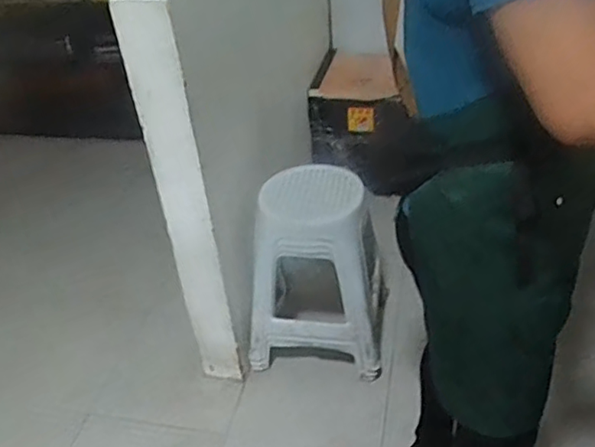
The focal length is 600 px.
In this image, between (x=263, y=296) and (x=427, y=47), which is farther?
(x=263, y=296)

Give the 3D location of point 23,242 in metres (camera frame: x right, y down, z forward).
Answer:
(-0.991, 0.068, 2.176)

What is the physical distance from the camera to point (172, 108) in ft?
4.009

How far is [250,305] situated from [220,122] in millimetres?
485

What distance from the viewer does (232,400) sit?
1626 mm

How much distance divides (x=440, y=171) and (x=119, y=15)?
2.307 feet

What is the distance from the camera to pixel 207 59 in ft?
4.885

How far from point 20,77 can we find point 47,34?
0.653 feet

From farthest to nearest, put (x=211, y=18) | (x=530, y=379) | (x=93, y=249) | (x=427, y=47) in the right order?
(x=93, y=249)
(x=211, y=18)
(x=530, y=379)
(x=427, y=47)

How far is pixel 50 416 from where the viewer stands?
1642mm

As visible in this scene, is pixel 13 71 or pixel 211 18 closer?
pixel 211 18

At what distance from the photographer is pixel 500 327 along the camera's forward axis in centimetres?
81.1

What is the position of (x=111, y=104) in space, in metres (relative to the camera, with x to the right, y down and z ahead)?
(-0.730, -0.466, 2.362)

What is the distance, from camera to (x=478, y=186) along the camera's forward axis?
775 millimetres

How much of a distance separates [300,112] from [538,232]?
4.841 ft

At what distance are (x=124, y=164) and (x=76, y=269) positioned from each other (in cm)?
44.8

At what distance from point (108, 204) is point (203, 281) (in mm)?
951

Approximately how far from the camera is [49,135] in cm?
239.3

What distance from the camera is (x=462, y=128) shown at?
2.472ft

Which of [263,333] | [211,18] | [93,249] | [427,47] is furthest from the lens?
[93,249]

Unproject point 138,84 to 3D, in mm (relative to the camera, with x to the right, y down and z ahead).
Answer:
(-319, -278, 1206)

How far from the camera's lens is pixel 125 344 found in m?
1.819

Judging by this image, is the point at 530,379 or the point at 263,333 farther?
the point at 263,333
